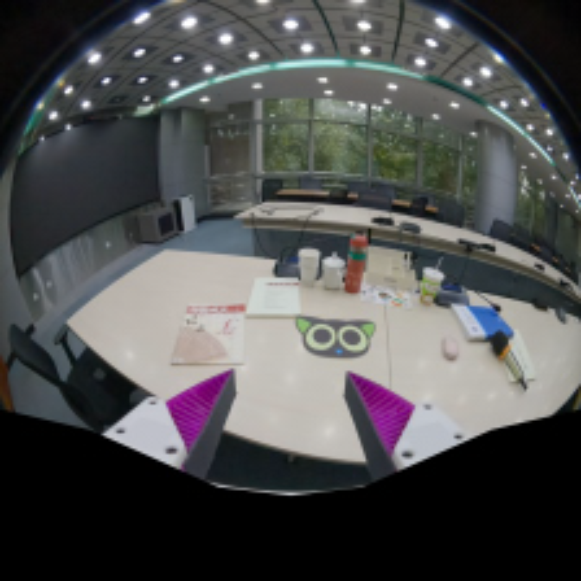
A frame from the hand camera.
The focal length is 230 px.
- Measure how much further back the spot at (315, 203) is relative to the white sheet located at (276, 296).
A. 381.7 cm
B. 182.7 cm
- B
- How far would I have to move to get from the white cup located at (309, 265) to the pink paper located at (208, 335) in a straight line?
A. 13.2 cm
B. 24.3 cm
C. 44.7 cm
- C
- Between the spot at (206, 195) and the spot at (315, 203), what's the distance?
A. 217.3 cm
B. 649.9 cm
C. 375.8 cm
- C
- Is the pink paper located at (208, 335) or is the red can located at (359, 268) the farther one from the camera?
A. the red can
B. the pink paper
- A
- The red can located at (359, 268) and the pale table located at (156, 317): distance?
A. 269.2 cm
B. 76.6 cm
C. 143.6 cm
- B
